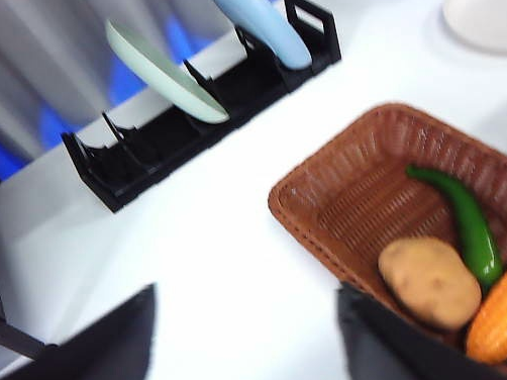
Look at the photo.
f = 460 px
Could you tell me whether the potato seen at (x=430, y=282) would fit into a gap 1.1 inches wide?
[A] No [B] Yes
[A] No
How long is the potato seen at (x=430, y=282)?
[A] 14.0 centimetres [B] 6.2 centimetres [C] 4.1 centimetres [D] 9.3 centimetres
[D] 9.3 centimetres
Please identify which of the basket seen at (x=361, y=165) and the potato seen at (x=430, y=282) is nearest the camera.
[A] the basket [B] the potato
[B] the potato
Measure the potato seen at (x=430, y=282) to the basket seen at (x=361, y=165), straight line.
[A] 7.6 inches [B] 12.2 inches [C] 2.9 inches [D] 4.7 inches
[A] 7.6 inches
